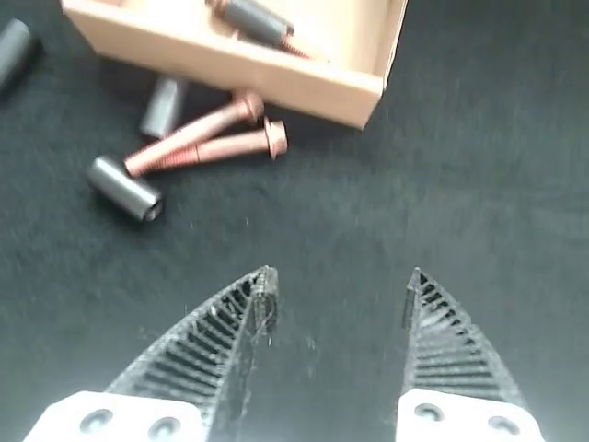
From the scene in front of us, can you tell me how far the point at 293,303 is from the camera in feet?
0.721

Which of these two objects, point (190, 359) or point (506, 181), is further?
point (506, 181)

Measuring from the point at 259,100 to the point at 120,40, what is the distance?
7.9 cm

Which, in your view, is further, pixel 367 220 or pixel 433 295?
pixel 367 220

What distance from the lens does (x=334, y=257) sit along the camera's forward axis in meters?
0.227

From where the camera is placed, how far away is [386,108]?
0.251 m

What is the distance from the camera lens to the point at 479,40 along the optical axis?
0.268 metres

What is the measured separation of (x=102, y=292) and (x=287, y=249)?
0.098m

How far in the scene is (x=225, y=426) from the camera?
88 millimetres

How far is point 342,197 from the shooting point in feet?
0.773

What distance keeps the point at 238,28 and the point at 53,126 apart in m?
0.117

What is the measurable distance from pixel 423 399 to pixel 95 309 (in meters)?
0.184

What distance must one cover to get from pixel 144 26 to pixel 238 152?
0.076m

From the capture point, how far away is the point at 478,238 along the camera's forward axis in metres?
0.236

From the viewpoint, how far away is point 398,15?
0.228m

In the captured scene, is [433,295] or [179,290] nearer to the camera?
[433,295]

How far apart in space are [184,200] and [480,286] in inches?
6.65

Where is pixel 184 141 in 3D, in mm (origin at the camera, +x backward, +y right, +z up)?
(-222, -56, 39)

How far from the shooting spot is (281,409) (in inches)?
8.18

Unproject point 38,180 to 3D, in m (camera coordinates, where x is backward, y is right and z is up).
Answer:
(-0.227, -0.136, 0.019)

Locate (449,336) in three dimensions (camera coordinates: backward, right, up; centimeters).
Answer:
(-9.6, 3.6, -2.8)
